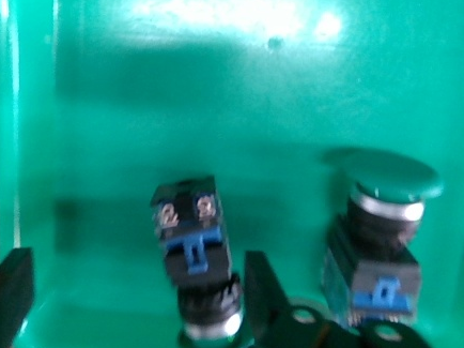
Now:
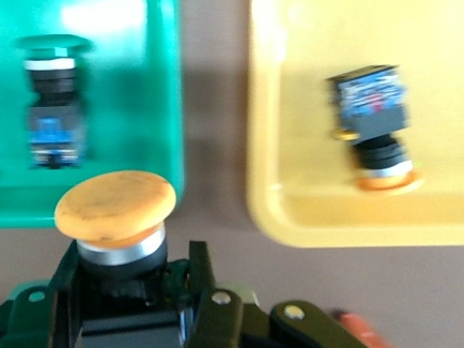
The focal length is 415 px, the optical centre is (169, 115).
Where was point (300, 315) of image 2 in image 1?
on the gripper
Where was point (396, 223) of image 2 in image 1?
out of view
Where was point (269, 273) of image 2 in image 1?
out of view
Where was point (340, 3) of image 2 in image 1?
out of view
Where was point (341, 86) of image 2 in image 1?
out of view
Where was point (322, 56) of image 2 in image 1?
out of view
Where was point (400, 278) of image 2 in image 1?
out of view
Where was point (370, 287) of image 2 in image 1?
out of view
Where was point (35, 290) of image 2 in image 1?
on the gripper
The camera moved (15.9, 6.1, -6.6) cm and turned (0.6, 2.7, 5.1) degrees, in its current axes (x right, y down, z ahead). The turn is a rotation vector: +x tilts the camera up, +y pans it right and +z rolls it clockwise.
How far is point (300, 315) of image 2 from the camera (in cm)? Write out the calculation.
Same point in image 1: it moves with the camera, so can't triangulate
Estimated depth ~ 10.5 cm
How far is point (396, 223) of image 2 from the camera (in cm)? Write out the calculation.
Same point in image 1: out of view, so can't triangulate
Estimated depth ~ 27.2 cm
